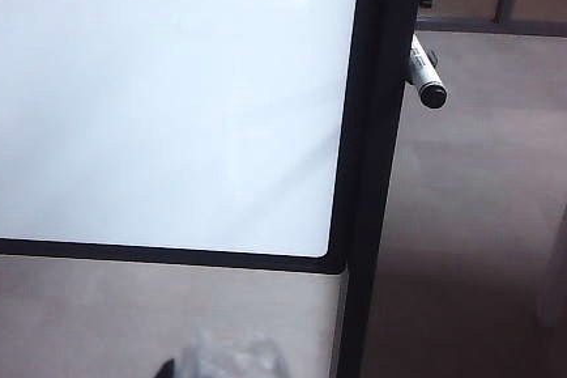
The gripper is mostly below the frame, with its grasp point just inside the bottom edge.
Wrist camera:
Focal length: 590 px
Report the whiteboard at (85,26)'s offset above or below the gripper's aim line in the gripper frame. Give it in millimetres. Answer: 66 millimetres down.
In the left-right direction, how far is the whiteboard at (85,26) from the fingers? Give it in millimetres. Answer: 103 millimetres left.
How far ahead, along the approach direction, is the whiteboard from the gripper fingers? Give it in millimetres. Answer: Roughly 319 millimetres.
